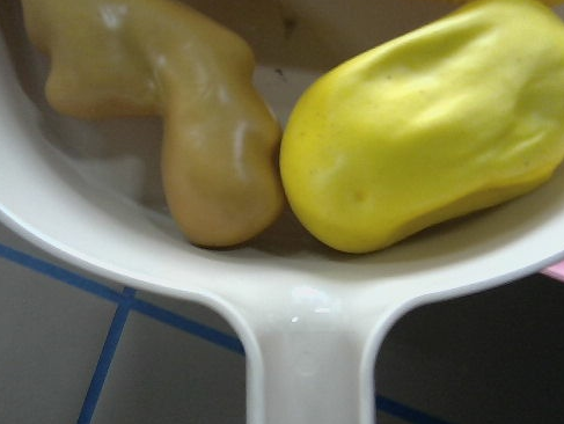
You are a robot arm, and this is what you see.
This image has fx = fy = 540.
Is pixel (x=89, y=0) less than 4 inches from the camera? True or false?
False
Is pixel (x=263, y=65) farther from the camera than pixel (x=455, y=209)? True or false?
True
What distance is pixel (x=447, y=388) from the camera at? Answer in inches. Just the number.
14.6
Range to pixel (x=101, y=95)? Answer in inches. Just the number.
6.3
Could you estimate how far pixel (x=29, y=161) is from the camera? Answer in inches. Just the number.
6.4
